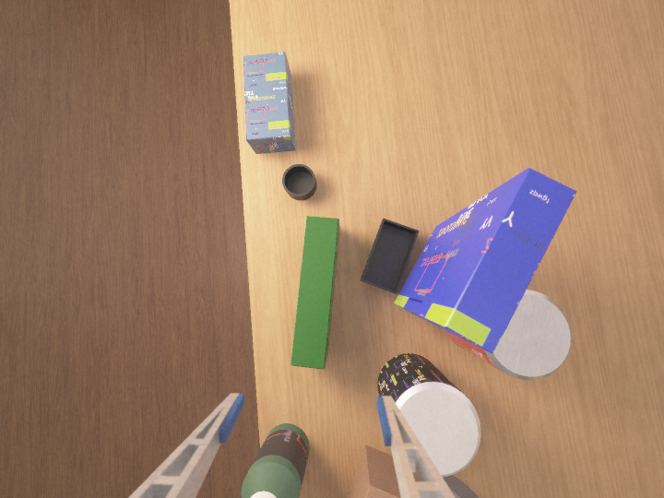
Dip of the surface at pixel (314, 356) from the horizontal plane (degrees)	0°
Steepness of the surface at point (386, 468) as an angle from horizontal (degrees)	90°
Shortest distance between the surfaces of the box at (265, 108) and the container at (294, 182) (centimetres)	2.7 cm
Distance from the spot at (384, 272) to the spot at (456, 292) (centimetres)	18.3 cm
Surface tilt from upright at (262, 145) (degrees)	0°
